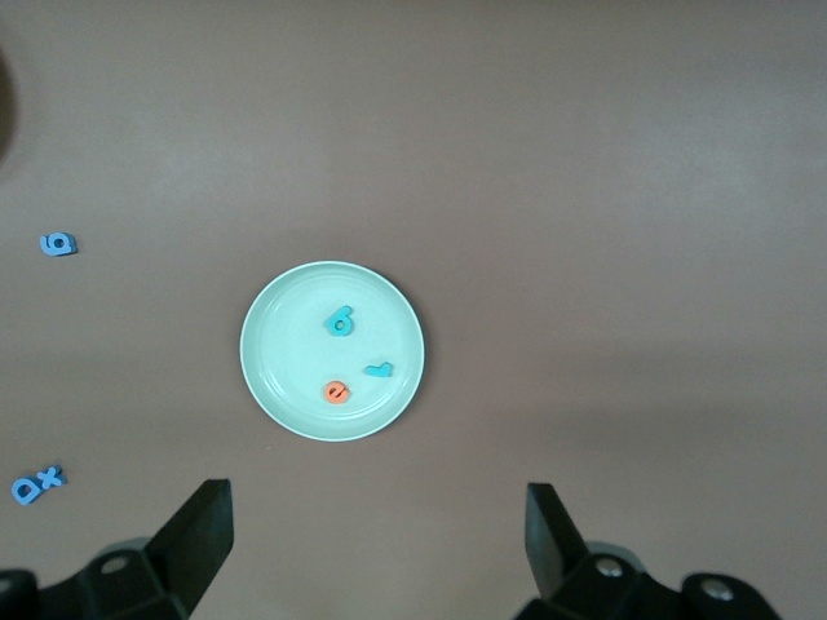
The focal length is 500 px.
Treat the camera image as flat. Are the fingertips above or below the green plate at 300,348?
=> Below.
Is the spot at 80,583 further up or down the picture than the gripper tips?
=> Down.
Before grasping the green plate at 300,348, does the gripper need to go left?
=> Yes.
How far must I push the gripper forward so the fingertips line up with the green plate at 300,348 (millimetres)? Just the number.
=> 393
